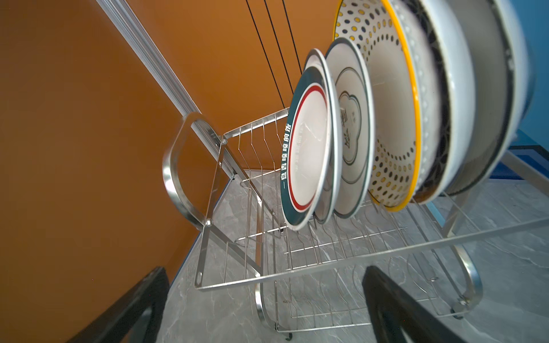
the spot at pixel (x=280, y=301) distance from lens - 17.8 inches
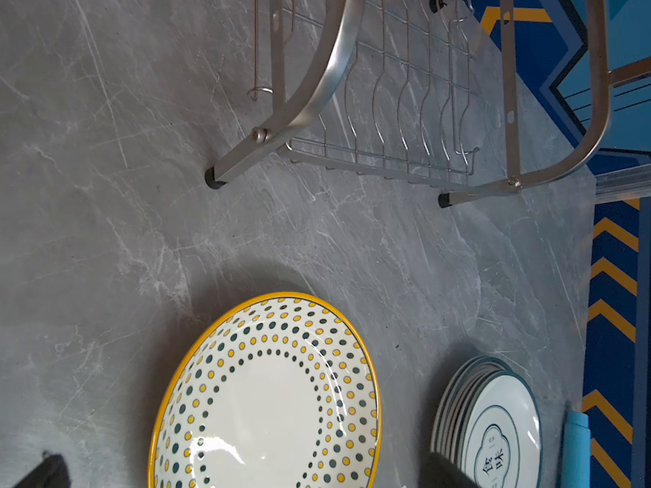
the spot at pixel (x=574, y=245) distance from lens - 30.3 inches
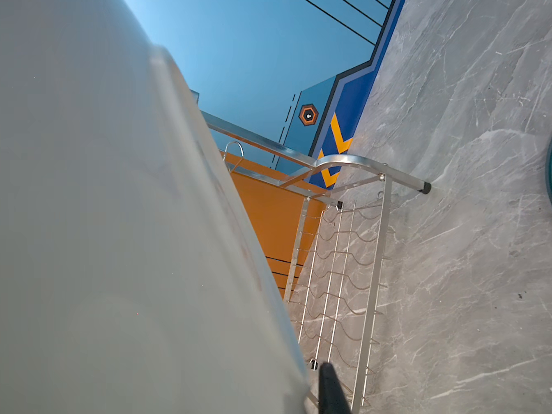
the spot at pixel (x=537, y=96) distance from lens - 10.7 inches
